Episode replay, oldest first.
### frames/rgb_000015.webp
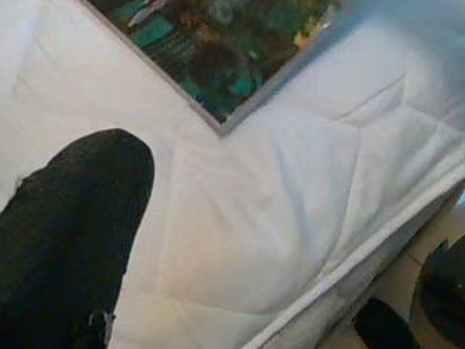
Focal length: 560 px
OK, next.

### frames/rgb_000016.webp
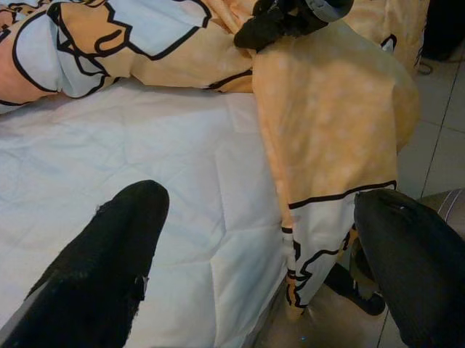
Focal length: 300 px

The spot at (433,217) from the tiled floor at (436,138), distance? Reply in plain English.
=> Measured in 3D, the distance from the spot at (433,217) to the tiled floor at (436,138) is 113.1 cm.
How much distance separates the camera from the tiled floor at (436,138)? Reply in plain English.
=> In this image, the depth of the tiled floor at (436,138) is roughly 100.9 cm.
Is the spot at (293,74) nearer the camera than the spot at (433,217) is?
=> nope
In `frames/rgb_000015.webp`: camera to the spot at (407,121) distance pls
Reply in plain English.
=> Relative to the camera, the spot at (407,121) sits at a depth of 37.1 cm.
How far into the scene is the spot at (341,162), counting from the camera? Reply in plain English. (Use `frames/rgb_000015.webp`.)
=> Along the camera's viewing axis, the spot at (341,162) is 35.2 cm out.
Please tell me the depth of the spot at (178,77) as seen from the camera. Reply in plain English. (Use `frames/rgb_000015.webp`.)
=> The distance from the camera to the spot at (178,77) comes out to 34.0 cm.
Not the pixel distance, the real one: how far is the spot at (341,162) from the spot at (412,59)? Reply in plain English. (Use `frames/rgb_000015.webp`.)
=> Measured in 3D, the distance from the spot at (341,162) to the spot at (412,59) is 9.4 cm.
